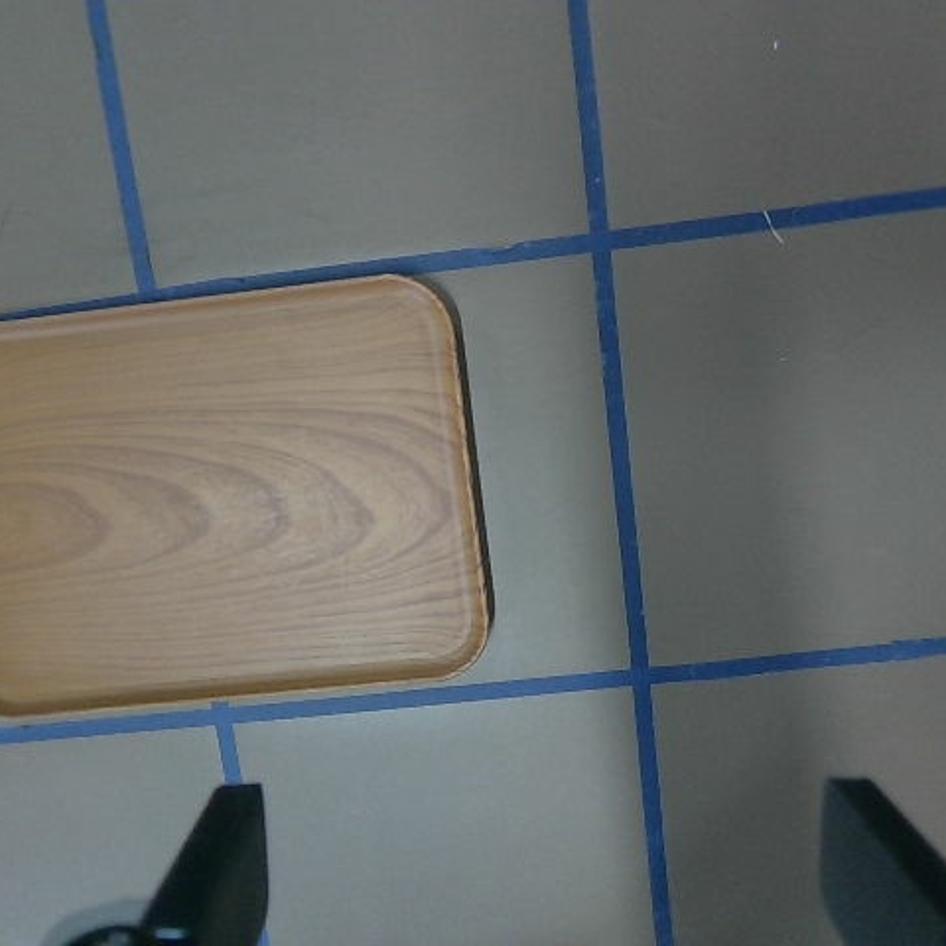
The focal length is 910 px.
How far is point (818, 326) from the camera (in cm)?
47.8
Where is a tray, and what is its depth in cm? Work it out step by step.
Pixel: (207, 495)
Opposite edges: (170, 303), (217, 698)
Size in pixels = sqrt((217 - 170)^2 + (698 - 303)^2) = 398 px
Physical size ≈ 22.5 cm
Depth = focal length * physical size / size in pixels = 910 * 22.5 / 398 = 51.4 cm
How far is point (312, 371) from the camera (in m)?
0.492
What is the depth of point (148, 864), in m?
0.549
